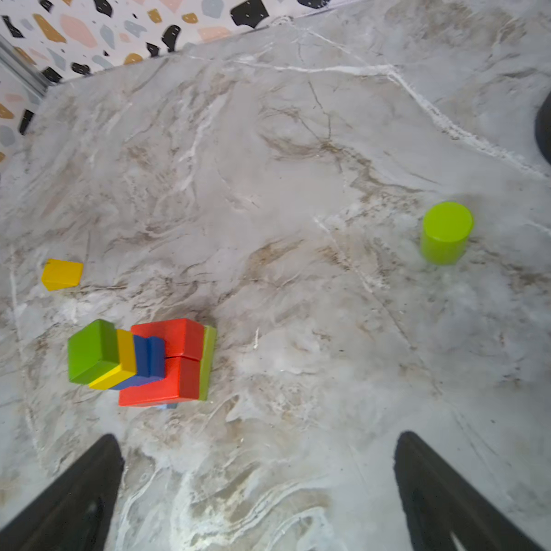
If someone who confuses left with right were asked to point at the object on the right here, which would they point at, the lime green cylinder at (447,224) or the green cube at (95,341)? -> The green cube
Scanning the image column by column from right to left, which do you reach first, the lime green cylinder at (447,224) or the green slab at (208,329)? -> The lime green cylinder
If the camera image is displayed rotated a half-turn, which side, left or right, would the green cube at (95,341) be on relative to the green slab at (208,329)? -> Right
